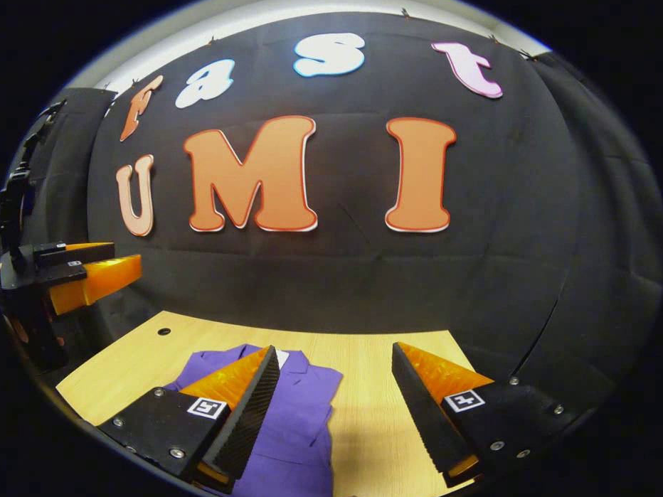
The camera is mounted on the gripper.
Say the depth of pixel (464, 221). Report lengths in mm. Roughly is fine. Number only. 493
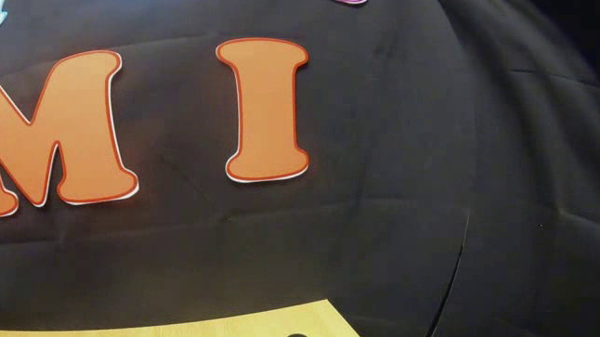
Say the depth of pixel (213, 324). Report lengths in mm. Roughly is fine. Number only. 586
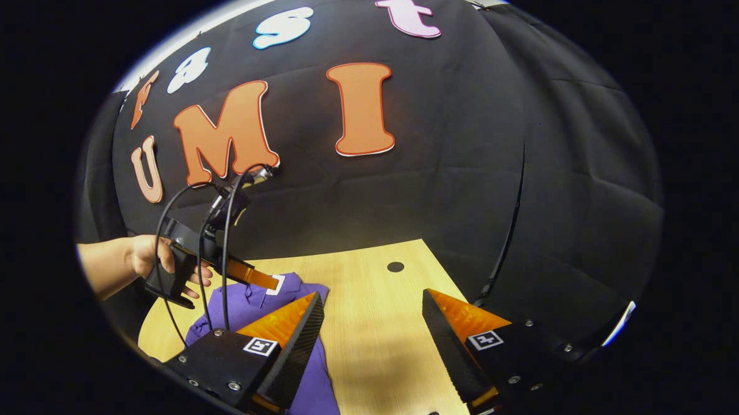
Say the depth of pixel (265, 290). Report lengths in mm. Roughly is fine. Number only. 495
